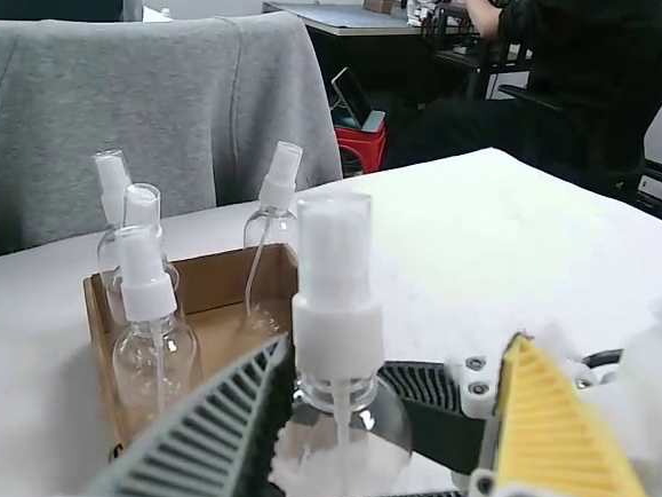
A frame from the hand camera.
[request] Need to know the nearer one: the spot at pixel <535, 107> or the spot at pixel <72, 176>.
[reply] That would be the spot at pixel <72, 176>.
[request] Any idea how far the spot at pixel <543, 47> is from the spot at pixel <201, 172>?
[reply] 140.7 centimeters or so.
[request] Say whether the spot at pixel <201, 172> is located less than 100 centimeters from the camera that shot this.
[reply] Yep.
